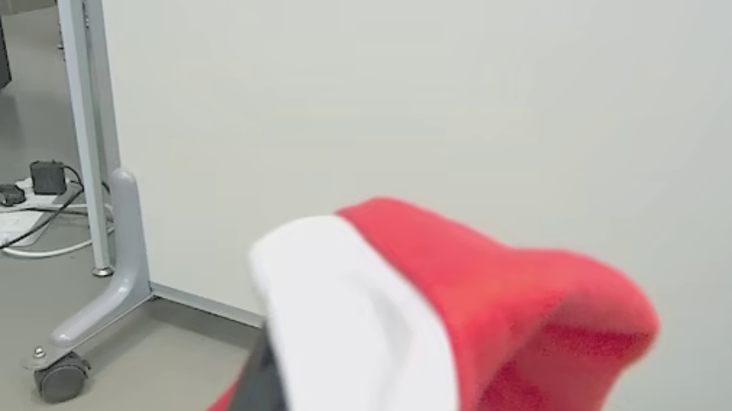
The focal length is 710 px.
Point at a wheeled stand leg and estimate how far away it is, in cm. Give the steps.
Pixel: (61, 371)
Edge pixels: (56, 402), (140, 213)
Span in the image = √((140 - 56)² + (402 - 213)²) = 207 px
Real span ≈ 26.1 cm
Distance from the camera = focal length · real span / span in the image = 710 · 26.1 / 207 = 89.5 cm
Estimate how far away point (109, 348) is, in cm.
97.9
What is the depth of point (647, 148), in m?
0.621
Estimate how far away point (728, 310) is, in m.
0.645
